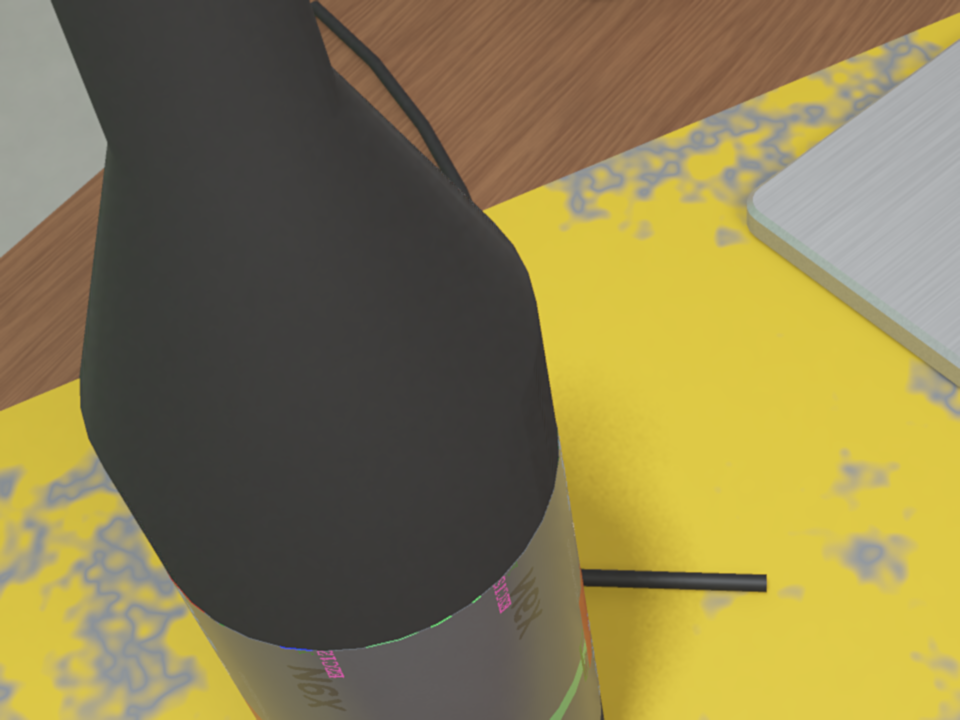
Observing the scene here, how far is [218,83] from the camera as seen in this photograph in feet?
0.60

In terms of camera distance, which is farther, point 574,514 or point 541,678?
point 574,514

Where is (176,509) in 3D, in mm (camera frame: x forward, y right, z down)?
(226, -45, 22)

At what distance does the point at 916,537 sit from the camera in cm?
41.6

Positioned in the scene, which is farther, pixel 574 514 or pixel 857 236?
pixel 857 236

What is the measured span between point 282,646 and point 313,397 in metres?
0.06

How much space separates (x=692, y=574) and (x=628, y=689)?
3.7 cm

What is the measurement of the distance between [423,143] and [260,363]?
336 millimetres

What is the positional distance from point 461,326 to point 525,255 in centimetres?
27.7

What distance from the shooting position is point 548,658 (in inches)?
11.46

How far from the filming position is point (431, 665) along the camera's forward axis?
0.26 metres

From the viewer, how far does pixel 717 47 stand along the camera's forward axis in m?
0.54

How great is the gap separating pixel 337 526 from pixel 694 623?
209 mm

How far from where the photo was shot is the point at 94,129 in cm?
157.6

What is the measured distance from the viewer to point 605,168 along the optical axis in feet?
1.69

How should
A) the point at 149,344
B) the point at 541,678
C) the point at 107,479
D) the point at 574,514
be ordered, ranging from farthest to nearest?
the point at 107,479 > the point at 574,514 > the point at 541,678 > the point at 149,344

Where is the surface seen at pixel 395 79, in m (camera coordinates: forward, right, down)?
(0.550, -0.031, -0.102)

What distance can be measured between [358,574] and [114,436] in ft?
0.14

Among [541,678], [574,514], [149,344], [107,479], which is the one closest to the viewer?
[149,344]

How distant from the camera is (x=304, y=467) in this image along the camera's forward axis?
21.6 centimetres

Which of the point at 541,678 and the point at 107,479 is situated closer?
the point at 541,678

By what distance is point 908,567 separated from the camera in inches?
16.20

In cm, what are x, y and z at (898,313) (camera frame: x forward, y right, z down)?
(44.8, 12.4, -1.4)
